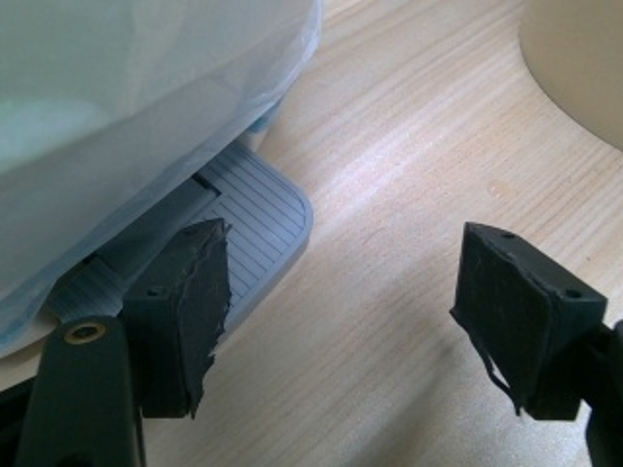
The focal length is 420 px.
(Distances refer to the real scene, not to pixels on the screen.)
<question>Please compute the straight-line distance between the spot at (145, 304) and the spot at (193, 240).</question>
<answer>0.023 m.</answer>
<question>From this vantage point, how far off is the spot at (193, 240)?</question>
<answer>0.086 m.</answer>
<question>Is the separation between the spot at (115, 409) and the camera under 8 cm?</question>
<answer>Yes.</answer>
